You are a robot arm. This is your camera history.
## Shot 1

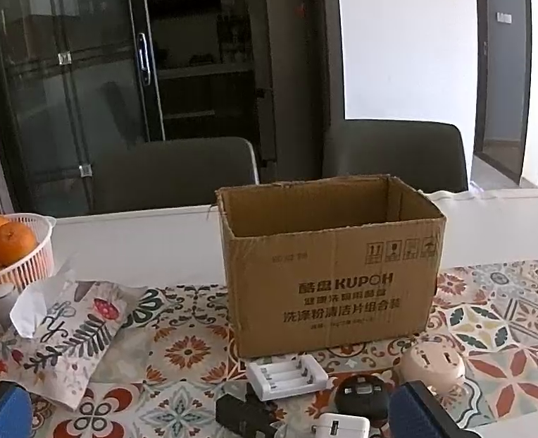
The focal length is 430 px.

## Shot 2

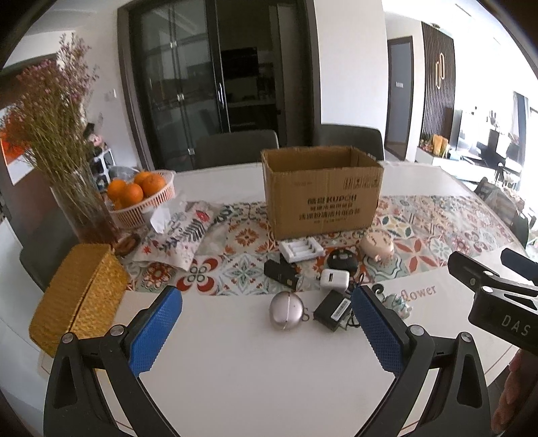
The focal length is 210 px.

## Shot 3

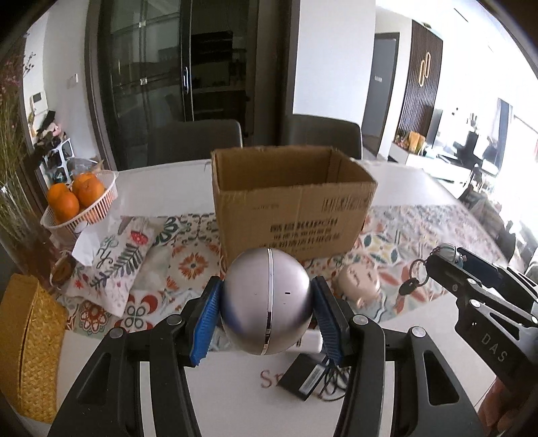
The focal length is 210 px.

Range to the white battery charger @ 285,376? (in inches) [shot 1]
16.7 in

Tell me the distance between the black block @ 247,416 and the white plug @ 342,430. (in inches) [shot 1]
3.5 in

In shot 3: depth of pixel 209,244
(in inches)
14.7 in

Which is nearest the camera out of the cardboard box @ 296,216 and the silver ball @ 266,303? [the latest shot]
the silver ball

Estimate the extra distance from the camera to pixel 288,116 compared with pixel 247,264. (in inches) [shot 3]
26.8 in

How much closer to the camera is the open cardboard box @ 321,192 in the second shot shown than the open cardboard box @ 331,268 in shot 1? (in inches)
2.4 in

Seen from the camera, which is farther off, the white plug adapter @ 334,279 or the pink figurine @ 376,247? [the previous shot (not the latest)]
the pink figurine

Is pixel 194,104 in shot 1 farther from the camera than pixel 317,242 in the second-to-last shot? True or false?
true

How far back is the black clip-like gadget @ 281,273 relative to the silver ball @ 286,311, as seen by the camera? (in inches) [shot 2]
2.3 in

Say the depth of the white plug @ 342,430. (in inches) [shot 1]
12.7 in

